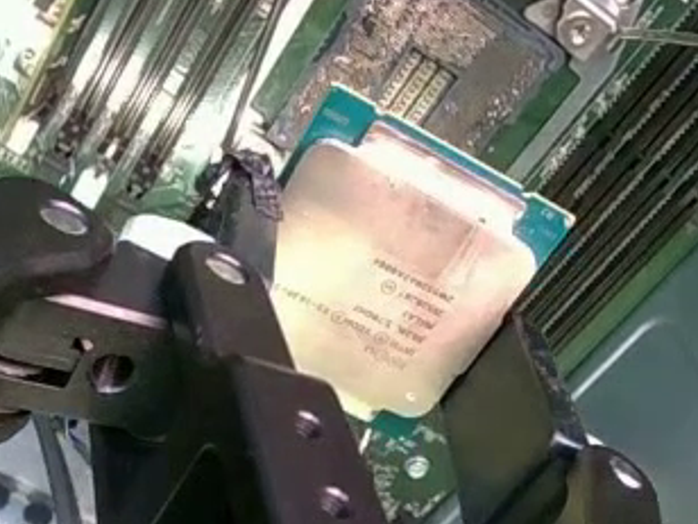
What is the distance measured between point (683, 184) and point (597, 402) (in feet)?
0.211

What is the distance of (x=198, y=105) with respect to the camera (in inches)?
9.16

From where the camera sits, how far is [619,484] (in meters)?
0.121

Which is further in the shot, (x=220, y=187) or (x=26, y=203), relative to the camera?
(x=220, y=187)

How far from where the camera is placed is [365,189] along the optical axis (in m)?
0.143

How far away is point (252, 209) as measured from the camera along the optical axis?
13.9 centimetres

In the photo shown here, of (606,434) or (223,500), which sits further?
(606,434)

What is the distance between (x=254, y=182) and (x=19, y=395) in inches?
2.21

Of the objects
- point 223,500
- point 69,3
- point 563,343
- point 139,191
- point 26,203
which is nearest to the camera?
point 223,500

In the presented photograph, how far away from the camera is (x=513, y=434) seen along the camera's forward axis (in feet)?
0.456

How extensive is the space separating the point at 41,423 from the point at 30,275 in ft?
0.563

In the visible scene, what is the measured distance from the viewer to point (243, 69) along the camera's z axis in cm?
22.9

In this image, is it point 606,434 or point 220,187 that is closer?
point 220,187

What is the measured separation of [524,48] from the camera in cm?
22.7

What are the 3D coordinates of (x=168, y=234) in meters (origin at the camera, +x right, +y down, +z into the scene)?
(-0.025, -0.004, 0.126)

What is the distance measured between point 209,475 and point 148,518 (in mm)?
13

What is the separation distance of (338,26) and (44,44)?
74 millimetres

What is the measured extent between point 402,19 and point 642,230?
0.088m

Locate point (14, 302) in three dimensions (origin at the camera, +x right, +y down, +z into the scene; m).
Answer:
(-0.036, 0.004, 0.096)

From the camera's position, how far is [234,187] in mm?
144

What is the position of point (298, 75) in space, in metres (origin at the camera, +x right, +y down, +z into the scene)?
(-0.013, -0.046, 0.230)

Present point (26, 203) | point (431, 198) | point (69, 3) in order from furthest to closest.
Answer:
point (69, 3) > point (431, 198) > point (26, 203)

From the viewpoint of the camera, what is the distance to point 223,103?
0.763ft
